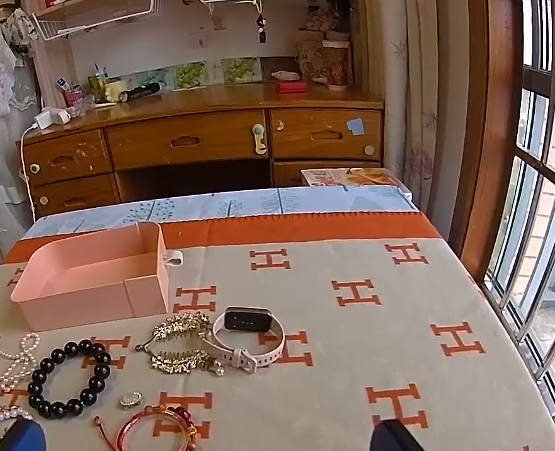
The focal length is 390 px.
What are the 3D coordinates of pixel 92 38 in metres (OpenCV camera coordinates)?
(-0.739, -0.864, 1.402)

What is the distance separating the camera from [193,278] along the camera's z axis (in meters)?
0.438

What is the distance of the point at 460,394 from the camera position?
0.282 m

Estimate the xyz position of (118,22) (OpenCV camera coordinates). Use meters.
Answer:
(-0.534, -0.787, 1.208)

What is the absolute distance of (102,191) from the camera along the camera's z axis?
3.898ft

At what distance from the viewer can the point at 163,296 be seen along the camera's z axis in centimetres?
37.6

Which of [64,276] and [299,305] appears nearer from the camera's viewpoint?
[299,305]

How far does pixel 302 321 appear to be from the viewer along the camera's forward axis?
1.207 feet

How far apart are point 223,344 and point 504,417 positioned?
0.257 meters

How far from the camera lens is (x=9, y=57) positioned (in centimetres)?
107.7

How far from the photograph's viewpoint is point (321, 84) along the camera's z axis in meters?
1.348

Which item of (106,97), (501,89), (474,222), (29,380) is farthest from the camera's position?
(106,97)

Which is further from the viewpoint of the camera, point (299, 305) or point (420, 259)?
point (420, 259)

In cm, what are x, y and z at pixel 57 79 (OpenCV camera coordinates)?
(-84.1, -64.8, 130.9)

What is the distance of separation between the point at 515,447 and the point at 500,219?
0.794 meters

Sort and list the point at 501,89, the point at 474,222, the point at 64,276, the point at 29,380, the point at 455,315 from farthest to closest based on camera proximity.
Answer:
the point at 474,222
the point at 501,89
the point at 64,276
the point at 455,315
the point at 29,380

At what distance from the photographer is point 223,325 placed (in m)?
0.361

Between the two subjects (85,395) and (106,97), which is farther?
(106,97)

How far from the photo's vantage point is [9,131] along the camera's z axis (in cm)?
115.6

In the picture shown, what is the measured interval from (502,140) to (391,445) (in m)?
0.933

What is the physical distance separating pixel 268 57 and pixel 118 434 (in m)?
1.521

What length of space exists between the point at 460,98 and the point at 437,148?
0.671 ft

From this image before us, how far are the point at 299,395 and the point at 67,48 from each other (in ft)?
5.511
